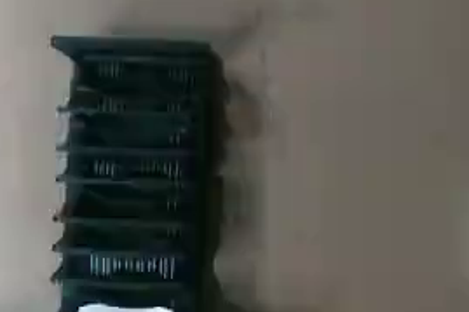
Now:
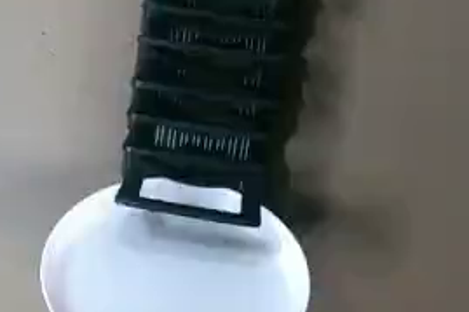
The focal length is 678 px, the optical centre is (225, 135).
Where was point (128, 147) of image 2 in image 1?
[58, 279]
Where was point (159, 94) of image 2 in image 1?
[87, 227]
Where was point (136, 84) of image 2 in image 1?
[65, 220]
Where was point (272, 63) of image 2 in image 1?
[188, 186]
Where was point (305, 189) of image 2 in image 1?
[237, 300]
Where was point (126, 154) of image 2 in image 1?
[59, 286]
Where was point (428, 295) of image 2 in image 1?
out of view
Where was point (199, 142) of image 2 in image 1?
[130, 266]
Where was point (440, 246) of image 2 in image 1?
out of view
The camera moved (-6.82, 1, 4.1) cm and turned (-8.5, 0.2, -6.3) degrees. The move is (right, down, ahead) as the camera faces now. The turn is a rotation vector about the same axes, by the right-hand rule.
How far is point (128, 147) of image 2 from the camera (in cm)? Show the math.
Match in image 1: (58, 279)
Lens distortion: small
Corrected for the turn = (58, 279) rotated by (8.5, -0.2, 6.3) degrees = (49, 158)
Parallax in x = 49 − 128 = -79 px
Pixels from centre = 49 − 225 = -176 px
Depth = (focal length × move right − pixels from centre × move ahead) ÷ parallax = (678 × (-6.82) − (-176) × 4.1) ÷ (-79) = (-4623.96 − (-721.6)) ÷ (-79) = -3902.36 ÷ (-79) = 49.4 cm
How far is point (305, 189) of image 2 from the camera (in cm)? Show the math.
Match in image 1: (237, 300)
Lens distortion: small
Corrected for the turn = (237, 300) rotated by (8.5, -0.2, 6.3) degrees = (222, 197)
Parallax in x = 222 − 305 = -83 px
Pixels from centre = 222 − 225 = -3 px
Depth = (focal length × move right − pixels from centre × move ahead) ÷ parallax = (678 × (-6.82) − (-3) × 4.1) ÷ (-83) = (-4623.96 − (-12.3)) ÷ (-83) = -4611.66 ÷ (-83) = 55.6 cm
